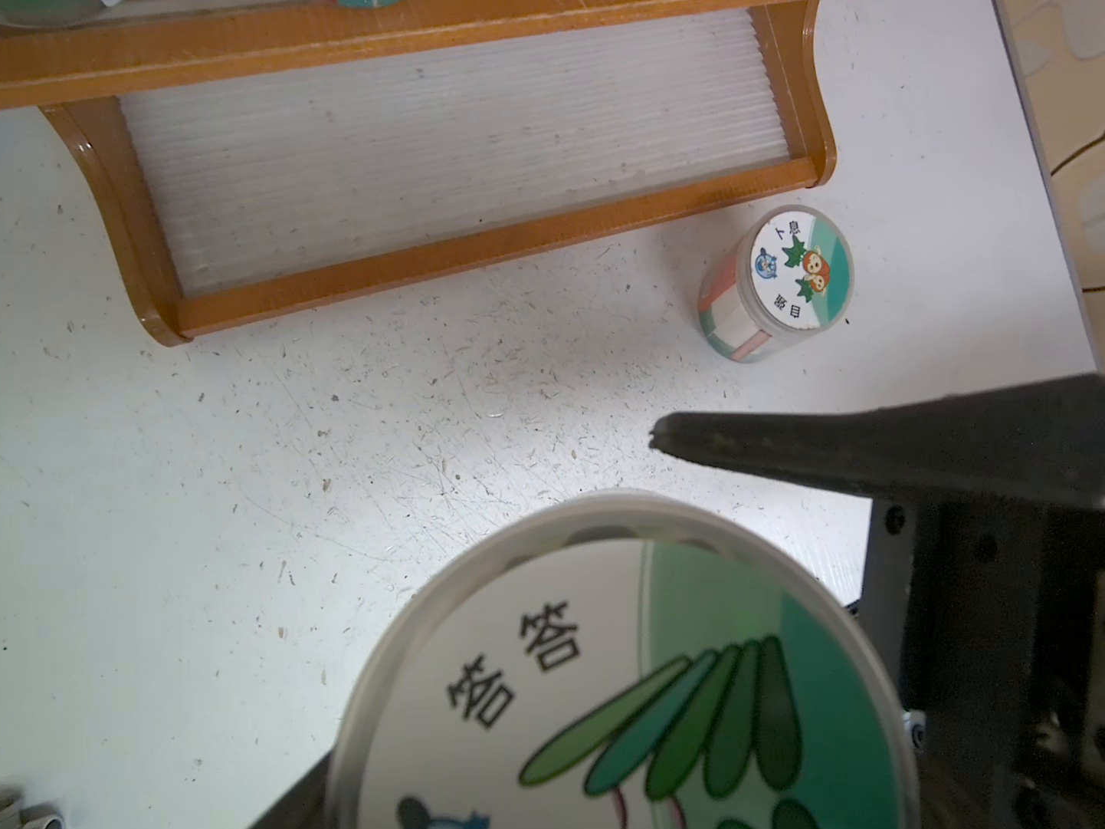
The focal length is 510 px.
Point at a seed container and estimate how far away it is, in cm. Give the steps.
Position in the image: (624, 718)
Opposite edges: (348, 706), (899, 706)
Apparent span = 899 − 348 = 551 px
Real span ≈ 7.6 cm
Distance from the camera = focal length × real span ÷ apparent span = 510 × 7.6 ÷ 551 = 7.0 cm
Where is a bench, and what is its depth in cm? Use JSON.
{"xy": [209, 517], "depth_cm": 32.9}
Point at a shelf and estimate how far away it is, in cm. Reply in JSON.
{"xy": [447, 248], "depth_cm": 35.9}
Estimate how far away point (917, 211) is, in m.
0.47
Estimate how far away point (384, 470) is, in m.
0.35
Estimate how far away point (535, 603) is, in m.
0.07
